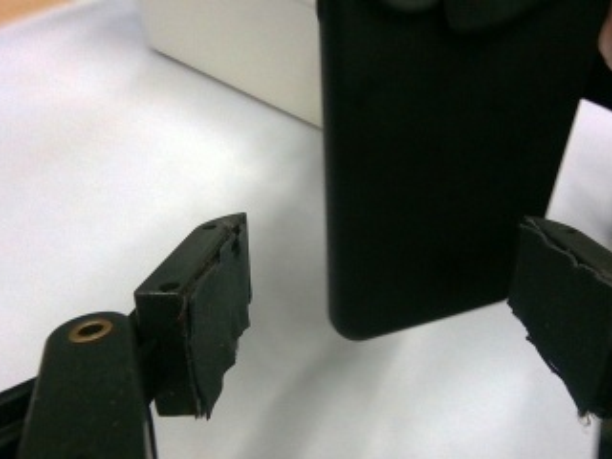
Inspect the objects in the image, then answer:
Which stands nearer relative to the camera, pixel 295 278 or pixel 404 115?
pixel 404 115

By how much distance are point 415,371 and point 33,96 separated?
31.5 centimetres

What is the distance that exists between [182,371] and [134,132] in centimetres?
26.2

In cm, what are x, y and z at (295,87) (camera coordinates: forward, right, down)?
(29.9, -0.7, -10.2)

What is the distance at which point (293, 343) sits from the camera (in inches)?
8.40

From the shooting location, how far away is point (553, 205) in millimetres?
295

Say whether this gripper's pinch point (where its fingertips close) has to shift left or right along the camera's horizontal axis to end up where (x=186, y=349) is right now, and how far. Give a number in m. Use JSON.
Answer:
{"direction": "left", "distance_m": 0.040}

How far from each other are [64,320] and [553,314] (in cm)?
21.3

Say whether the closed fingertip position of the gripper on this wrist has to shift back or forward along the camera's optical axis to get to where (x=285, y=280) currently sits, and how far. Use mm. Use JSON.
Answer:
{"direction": "forward", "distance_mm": 124}

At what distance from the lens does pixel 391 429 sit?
191 mm

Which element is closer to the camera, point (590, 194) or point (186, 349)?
point (186, 349)

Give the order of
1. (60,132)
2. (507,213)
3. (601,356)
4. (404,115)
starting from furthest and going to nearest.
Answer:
(60,132), (507,213), (404,115), (601,356)

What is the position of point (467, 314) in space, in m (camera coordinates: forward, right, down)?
(0.233, 0.094, 0.049)

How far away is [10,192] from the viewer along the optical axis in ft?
0.84

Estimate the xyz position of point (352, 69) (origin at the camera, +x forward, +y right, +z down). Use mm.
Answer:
(94, 11, -37)

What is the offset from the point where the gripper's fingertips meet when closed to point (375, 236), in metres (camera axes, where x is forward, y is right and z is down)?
(0.009, 0.001, -0.006)

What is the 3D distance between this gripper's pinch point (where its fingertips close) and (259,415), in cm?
11.7

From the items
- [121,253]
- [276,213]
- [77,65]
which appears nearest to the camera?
[121,253]

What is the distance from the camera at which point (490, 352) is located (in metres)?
0.22

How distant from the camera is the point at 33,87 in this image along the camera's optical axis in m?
0.32

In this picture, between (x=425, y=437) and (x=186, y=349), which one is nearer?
(x=186, y=349)

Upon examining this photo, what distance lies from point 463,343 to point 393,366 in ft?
0.15

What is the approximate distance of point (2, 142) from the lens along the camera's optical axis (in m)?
0.28

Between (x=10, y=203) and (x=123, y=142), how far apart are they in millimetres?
74

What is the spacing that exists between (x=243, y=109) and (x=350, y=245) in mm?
233

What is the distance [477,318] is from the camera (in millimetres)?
232

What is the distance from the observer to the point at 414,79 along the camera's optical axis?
98mm
